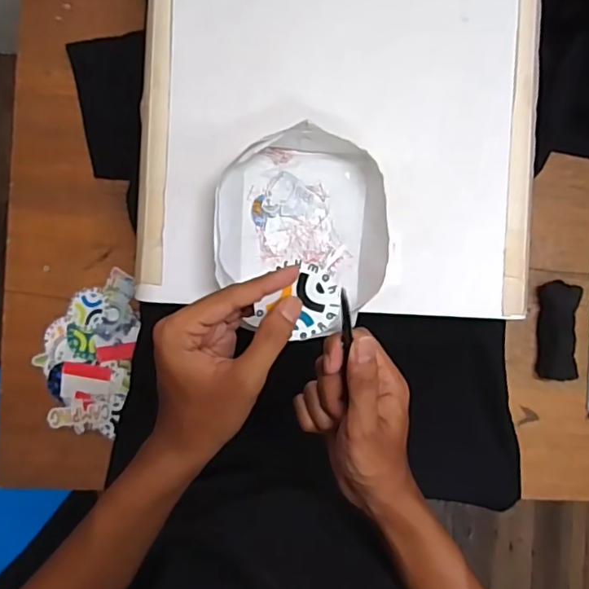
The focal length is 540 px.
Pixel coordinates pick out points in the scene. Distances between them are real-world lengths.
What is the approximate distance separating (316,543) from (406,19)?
50.7 centimetres

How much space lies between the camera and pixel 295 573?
376 millimetres

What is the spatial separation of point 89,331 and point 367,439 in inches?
17.62

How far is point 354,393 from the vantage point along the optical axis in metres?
0.371

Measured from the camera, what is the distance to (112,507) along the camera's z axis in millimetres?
349

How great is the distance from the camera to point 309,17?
0.569 m

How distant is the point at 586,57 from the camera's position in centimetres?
64.2

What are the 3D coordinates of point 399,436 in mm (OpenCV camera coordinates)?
(75, 102, 385)

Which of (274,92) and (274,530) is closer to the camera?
(274,530)

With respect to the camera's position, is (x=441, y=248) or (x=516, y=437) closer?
(x=441, y=248)

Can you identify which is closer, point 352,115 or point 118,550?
point 118,550

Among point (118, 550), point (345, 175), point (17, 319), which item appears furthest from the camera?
point (17, 319)

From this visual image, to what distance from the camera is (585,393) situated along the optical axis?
2.344ft

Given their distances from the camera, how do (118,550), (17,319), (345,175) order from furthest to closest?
(17,319) → (345,175) → (118,550)

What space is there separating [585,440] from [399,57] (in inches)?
21.22

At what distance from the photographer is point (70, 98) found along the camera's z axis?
723 mm

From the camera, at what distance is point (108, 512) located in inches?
13.76

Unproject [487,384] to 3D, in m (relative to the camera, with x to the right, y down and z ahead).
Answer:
(0.237, 0.112, 0.662)

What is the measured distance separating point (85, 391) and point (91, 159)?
29.9 cm

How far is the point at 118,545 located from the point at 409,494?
0.662ft

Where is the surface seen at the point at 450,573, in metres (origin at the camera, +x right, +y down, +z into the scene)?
(0.113, 0.201, 0.383)

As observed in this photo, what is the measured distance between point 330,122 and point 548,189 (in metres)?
0.357

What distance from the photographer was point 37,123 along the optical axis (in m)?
0.712
